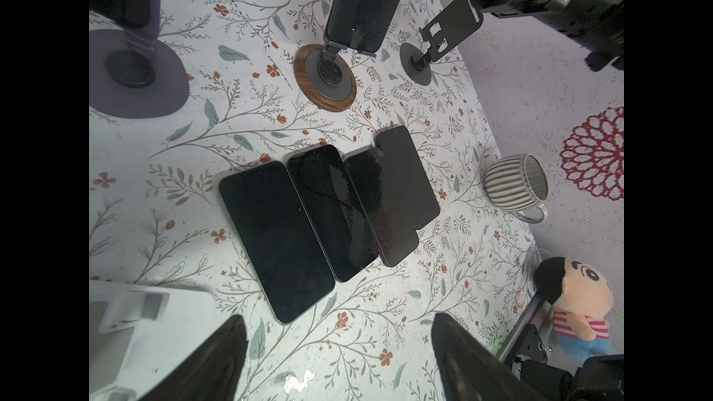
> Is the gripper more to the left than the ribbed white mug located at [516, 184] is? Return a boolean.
True
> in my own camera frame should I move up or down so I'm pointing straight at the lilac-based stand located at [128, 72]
Up.
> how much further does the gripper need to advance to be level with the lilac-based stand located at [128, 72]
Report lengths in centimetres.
16.3 cm.
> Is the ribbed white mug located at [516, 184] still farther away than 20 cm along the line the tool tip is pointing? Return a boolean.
True
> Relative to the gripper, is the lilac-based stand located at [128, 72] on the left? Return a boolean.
True
